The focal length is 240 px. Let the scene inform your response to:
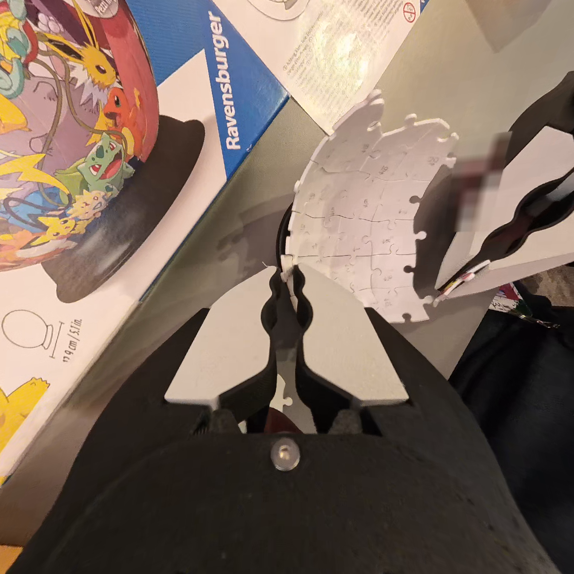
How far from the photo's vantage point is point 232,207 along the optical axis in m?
0.148

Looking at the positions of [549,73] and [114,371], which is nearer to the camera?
[114,371]

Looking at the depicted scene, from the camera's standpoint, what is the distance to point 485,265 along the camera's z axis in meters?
0.132

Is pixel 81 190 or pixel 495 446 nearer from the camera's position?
pixel 81 190

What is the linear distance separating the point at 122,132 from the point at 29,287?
0.062 meters

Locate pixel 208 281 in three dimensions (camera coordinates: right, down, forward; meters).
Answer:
(-0.049, -0.004, 0.150)

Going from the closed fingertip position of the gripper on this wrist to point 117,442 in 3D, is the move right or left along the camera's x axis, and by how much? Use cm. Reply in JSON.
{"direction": "left", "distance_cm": 3.8}

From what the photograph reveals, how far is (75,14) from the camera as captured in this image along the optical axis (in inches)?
2.97

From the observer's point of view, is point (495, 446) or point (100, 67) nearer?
point (100, 67)

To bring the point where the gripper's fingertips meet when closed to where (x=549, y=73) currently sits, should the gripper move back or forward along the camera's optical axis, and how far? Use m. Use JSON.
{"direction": "forward", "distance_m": 0.095}

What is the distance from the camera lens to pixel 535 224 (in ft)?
0.543

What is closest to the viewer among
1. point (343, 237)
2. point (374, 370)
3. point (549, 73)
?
point (374, 370)

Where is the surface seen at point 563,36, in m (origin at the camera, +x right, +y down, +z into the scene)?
(0.272, -0.247, 0.237)

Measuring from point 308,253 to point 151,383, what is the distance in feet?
0.341

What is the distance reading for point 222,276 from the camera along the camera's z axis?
15.2 cm

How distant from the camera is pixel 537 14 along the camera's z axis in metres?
0.220

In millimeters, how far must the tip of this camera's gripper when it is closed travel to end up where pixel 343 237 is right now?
44

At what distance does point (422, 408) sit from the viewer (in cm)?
6.1

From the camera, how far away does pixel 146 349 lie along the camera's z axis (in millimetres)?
142

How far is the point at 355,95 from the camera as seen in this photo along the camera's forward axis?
0.547ft

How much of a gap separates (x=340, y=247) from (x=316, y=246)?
0.019 m

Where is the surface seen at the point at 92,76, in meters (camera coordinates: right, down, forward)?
(-0.064, -0.069, 0.079)

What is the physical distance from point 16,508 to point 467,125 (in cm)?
40.6

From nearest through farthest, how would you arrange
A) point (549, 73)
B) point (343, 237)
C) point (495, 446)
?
point (343, 237) < point (495, 446) < point (549, 73)

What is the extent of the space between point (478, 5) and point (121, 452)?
1.162ft

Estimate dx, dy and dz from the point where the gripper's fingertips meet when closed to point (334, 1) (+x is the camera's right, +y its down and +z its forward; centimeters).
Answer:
(3.0, -17.0, 0.9)

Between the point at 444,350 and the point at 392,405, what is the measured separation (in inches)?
8.78
